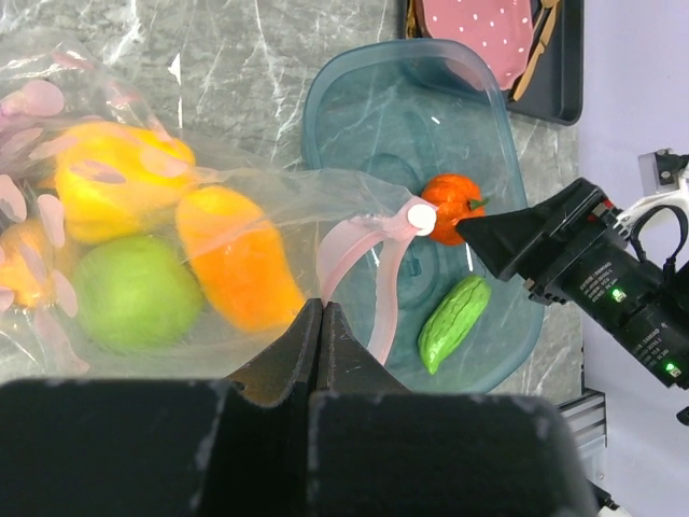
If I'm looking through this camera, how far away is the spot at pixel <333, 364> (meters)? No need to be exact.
roughly 0.09m
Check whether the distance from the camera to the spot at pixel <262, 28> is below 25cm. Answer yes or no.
no
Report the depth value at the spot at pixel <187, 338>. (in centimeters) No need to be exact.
roughly 31cm
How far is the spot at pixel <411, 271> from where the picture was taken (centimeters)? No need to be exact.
roughly 50cm
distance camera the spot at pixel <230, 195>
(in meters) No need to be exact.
roughly 0.30m
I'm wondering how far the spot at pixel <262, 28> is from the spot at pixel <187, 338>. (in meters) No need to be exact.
roughly 0.30m
